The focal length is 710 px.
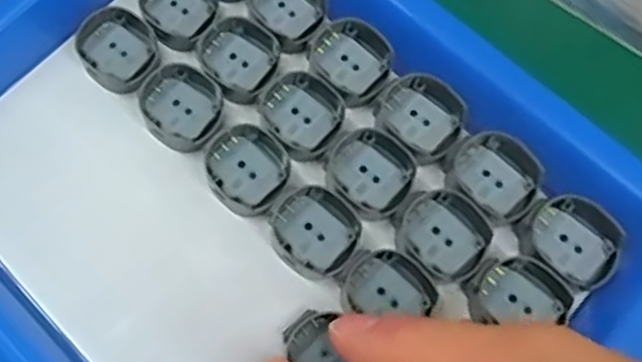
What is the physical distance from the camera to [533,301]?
0.746 feet

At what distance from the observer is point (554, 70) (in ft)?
1.064

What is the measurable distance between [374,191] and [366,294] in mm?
32

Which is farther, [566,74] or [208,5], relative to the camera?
[566,74]

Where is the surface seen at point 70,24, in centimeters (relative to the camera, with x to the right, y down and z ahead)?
(-8.9, -5.6, 24.3)

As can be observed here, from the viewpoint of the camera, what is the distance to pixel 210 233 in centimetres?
23.7

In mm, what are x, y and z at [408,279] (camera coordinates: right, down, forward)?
(26, 30, 226)

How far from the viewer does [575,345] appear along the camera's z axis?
16.8cm

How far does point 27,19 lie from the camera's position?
0.229m

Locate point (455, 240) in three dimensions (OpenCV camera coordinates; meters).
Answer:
(0.041, 0.018, 0.231)

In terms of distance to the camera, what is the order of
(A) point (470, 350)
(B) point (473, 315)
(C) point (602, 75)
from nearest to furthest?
1. (A) point (470, 350)
2. (B) point (473, 315)
3. (C) point (602, 75)

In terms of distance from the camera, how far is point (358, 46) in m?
0.246

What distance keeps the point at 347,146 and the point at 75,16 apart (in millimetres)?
107

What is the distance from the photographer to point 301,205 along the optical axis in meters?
0.230

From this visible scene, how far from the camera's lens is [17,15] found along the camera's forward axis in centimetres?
22.6

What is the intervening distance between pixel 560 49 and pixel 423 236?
0.139 metres

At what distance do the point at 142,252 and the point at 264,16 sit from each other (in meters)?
0.092

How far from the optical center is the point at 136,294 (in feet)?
0.770

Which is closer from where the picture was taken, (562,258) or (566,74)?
(562,258)

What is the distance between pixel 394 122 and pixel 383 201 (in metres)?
0.027

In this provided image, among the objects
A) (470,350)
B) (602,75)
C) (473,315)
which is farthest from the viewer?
(602,75)

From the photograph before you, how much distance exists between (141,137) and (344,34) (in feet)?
0.259

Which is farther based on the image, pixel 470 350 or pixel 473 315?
pixel 473 315
